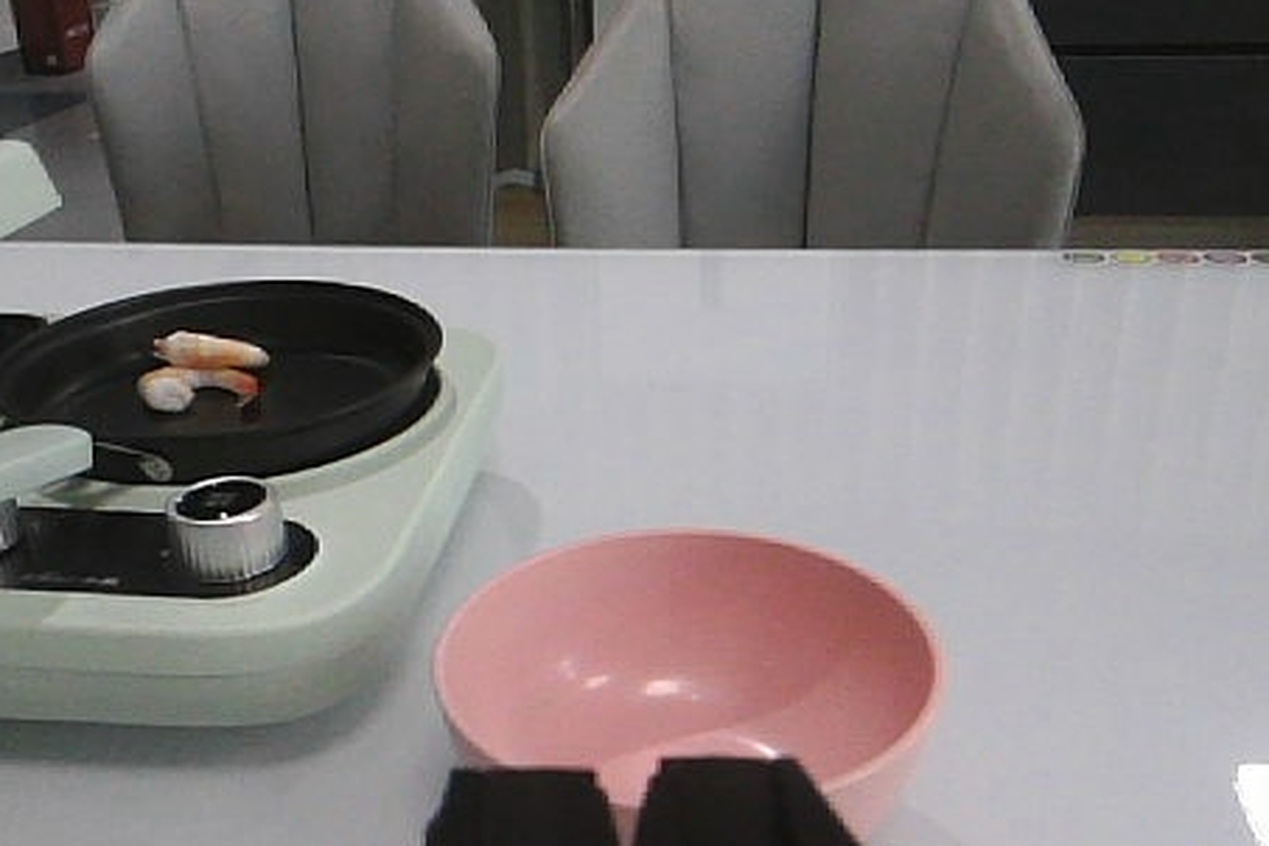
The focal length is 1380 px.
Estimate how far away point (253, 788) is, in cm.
40.8
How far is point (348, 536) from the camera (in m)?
0.423
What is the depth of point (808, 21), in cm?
129.4
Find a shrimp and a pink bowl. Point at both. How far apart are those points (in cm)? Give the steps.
Shrimp: pixel (163, 387), depth ≈ 52.1 cm
Pink bowl: pixel (617, 654), depth ≈ 43.5 cm
Gap in the image plane ≈ 19.2 cm
Depth gap = 52.1 − 43.5 = 8.6 cm
Straight-line distance = √(gap in the image plane² + depth gap²) = √(19.2² + 8.6²) = 21.0 cm
